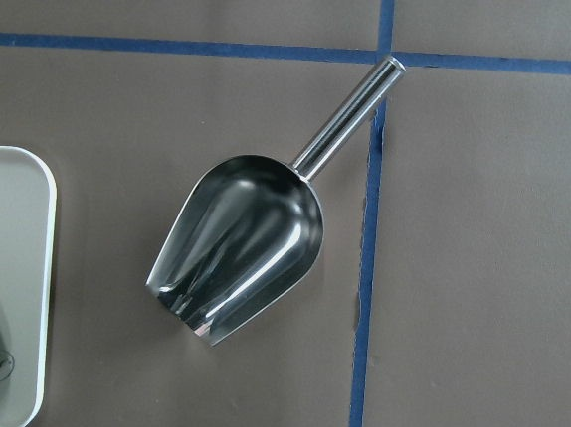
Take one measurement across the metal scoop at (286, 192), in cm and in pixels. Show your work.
True size ≈ 22.4 cm
Edge pixels: (170, 309), (386, 93)
Size in pixels = sqrt((386 - 170)^2 + (309 - 93)^2) = 305 px
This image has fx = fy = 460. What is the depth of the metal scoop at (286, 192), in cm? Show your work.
Depth = focal length * true size / size in pixels = 460 * 22.4 / 305 = 33.8 cm
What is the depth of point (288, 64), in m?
0.36
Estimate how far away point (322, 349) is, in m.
0.36
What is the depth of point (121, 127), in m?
0.37
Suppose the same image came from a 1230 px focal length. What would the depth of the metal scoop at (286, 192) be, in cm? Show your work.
Depth = focal length * true size / size in pixels = 1230 * 22.4 / 305 = 90.3 cm
